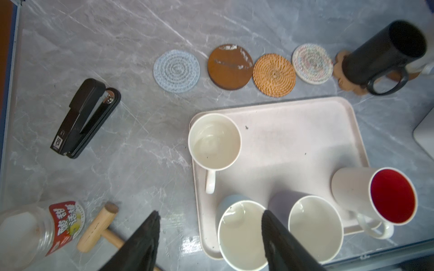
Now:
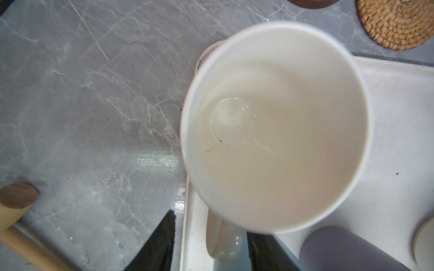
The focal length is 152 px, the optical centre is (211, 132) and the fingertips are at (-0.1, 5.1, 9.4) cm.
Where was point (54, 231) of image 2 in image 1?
[126, 230]
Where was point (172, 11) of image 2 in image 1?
[174, 106]
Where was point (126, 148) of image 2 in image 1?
[160, 173]
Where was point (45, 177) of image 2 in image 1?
[120, 198]
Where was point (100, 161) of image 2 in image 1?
[148, 183]
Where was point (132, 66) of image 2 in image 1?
[160, 133]
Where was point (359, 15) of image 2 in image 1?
[257, 87]
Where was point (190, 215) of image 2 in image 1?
[200, 203]
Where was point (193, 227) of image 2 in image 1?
[203, 209]
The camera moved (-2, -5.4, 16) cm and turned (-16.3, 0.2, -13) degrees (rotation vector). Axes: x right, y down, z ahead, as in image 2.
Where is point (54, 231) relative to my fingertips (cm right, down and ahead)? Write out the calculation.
Match in image 1: (126, 230)
Lens distortion: small
Corrected for the turn = (126, 230) rotated by (16.3, -0.2, 13) degrees = (121, 159)
Shift in y = 159 − 231 = -72 px
Pixels from centre = 159 − 132 = 27 px
Depth = (focal length × move down − pixels from centre × move ahead) / shift = (152 × (-5.4) − 27 × 16) / (-72) = (-820.8 − 432) / (-72) = -1252.8 / (-72) = 17.4 cm
Right of the camera ≈ -18.0 cm
Down from the camera ≈ 10.6 cm
Offset = (right, down, depth) − fingertips = (-18.0, 10.6, 17.4) − (-0.1, 5.1, 9.4) = (-17.9, 5.5, 8.0) cm
Between the fingers? no
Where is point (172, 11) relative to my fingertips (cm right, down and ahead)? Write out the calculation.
Match in image 1: (174, 106)
Lens distortion: small, but non-square pixels can throw off triangulation
Depth by eye ≈ 15.3 cm
Right of the camera ≈ -4.0 cm
Down from the camera ≈ -11.4 cm
Offset = (right, down, depth) − fingertips = (-4.0, -11.4, 15.3) − (-0.1, 5.1, 9.4) = (-3.9, -16.5, 5.9) cm
Between the fingers? no
